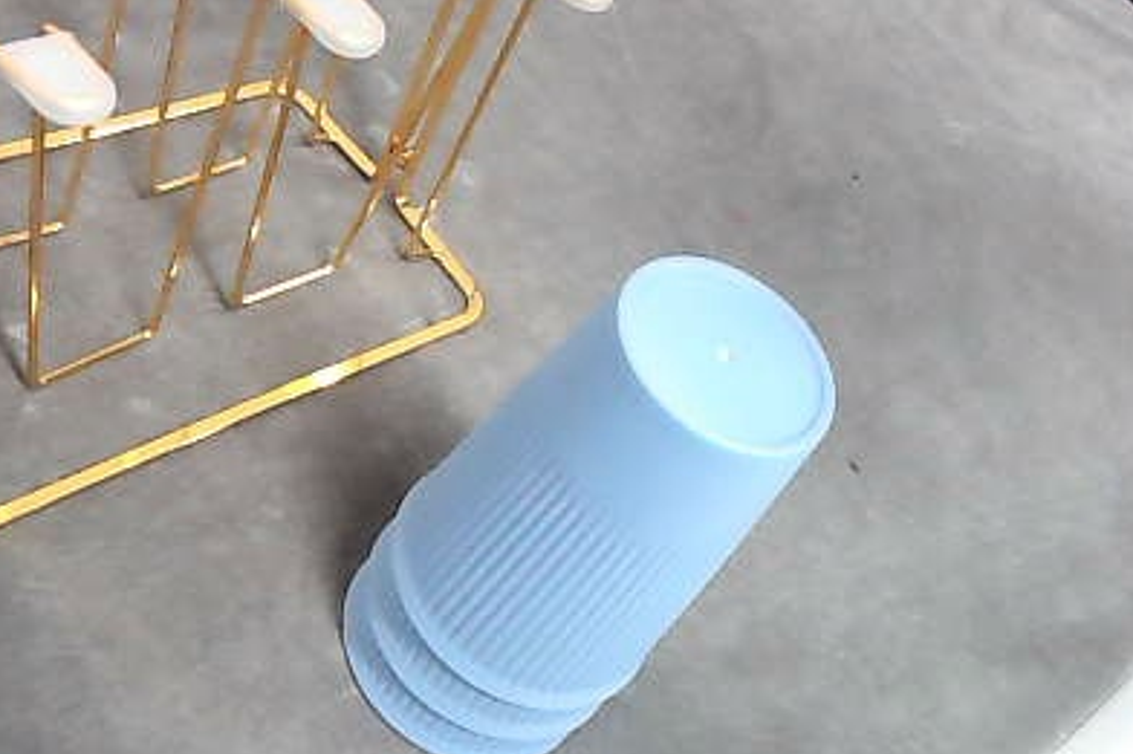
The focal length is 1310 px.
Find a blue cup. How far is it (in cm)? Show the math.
Pixel: (539, 561)
Endpoints: (491, 416), (684, 608)
Size in pixels = √((684 - 491)² + (608 - 416)²) = 272 px
Actual size ≈ 6.9 cm
Depth = focal length × actual size / size in pixels = 1310 × 6.9 / 272 = 33.2 cm
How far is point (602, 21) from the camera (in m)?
0.625
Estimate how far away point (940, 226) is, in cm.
63.6
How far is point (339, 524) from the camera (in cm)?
42.2
